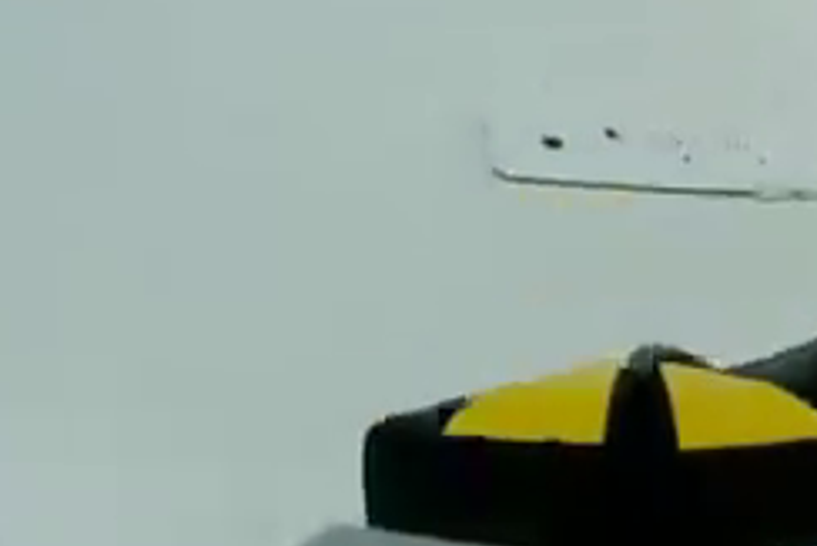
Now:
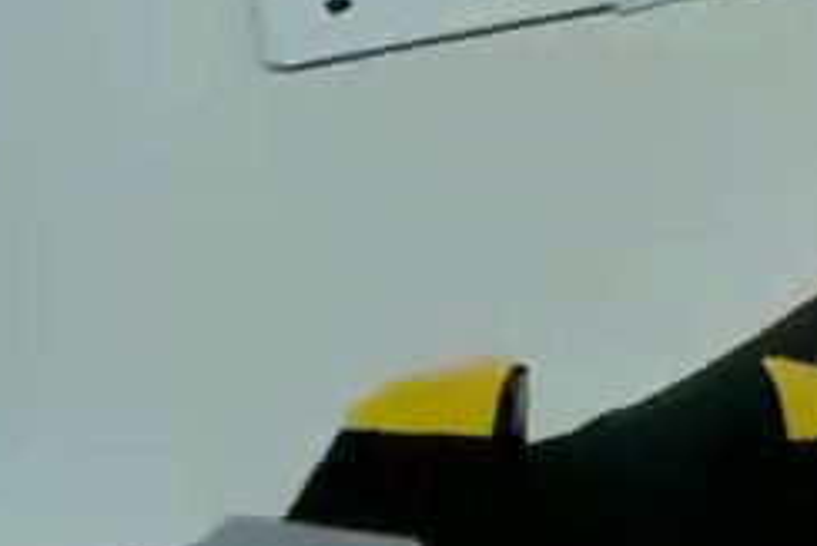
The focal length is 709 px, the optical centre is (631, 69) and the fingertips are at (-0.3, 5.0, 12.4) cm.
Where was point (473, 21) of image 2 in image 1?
[652, 180]
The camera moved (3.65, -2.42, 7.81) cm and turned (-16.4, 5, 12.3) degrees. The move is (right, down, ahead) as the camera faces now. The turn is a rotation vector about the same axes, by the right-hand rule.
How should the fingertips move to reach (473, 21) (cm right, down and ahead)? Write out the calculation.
Same point in image 1: (652, 180)
Lens distortion: small
Without the rotation = (652, 180) rotated by (16.4, -5, -12.3) degrees = (591, -23)
Parallax in x = 591 - 473 = 118 px
Pixels from centre = 591 - 631 = -40 px
Depth = (focal length × move right - pixels from centre × move ahead) / parallax = (709 × 3.65 - (-40) × 7.81) / 118 = (2587.85 - (-312.4)) / 118 = 2900.25 / 118 = 24.6 cm
Right of the camera = (x - centre x) × depth / focal length = (473 - 631) × 24.6 / 709 = -5.5 cm
Down from the camera = (y - centre y) × depth / focal length = (21 - 69) × 24.6 / 709 = -1.7 cm
Offset = (right, down, depth) - fingertips = (-5.5, -1.7, 24.6) - (-0.3, 5.0, 12.4) = (-5.2, -6.7, 12.2) cm
Is that point where the fingertips would close? no
